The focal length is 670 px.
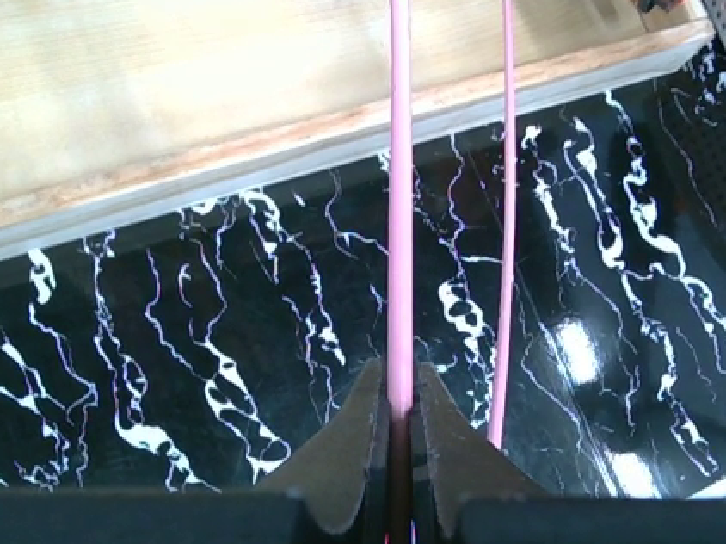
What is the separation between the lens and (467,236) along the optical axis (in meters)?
0.475

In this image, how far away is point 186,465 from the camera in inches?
16.23

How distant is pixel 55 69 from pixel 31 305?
15.8cm

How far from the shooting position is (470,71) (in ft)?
1.646

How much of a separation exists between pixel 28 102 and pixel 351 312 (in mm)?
250

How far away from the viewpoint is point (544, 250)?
1.578 ft

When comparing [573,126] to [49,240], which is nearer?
[49,240]

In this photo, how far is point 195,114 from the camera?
0.465 meters

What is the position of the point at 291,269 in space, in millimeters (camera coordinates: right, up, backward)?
(-47, 1, -452)

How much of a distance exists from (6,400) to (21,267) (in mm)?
81

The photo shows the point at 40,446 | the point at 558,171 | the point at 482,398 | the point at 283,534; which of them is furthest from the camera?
the point at 558,171

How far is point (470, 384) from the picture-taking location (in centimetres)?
44.8

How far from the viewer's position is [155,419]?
1.368ft

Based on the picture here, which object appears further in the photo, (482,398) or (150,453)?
(482,398)

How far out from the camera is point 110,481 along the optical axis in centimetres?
40.5

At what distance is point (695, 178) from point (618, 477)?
24.4cm

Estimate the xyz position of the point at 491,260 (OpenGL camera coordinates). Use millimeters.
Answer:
(92, 8, -473)

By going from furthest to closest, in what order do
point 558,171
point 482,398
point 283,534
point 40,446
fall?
point 558,171 > point 482,398 > point 40,446 > point 283,534

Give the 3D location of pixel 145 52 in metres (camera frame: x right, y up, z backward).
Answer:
(-0.147, 0.149, -0.471)

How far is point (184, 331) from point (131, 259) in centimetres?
5.8

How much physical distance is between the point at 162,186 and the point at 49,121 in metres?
0.104

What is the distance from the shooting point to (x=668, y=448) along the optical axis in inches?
17.94

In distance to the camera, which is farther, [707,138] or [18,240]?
[707,138]
